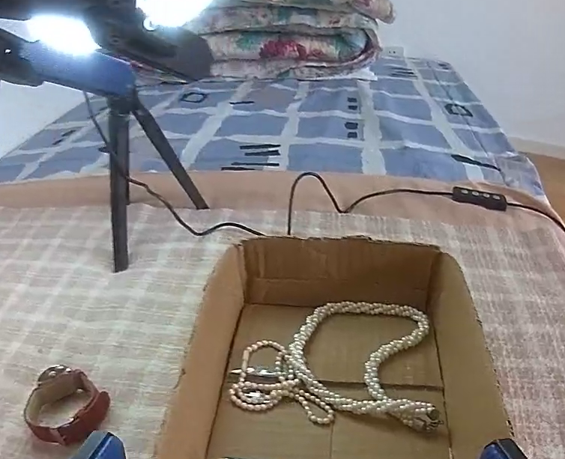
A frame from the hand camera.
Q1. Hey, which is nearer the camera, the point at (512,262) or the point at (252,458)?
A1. the point at (252,458)

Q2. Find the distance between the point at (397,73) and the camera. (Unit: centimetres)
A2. 124.4 centimetres

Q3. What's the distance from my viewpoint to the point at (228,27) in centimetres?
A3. 108.7 centimetres

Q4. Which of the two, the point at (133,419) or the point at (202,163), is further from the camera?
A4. the point at (202,163)

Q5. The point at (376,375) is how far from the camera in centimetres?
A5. 29.6 centimetres

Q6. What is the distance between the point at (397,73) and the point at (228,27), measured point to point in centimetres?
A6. 48.6 centimetres

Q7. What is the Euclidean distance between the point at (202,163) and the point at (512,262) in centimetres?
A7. 46.1 centimetres

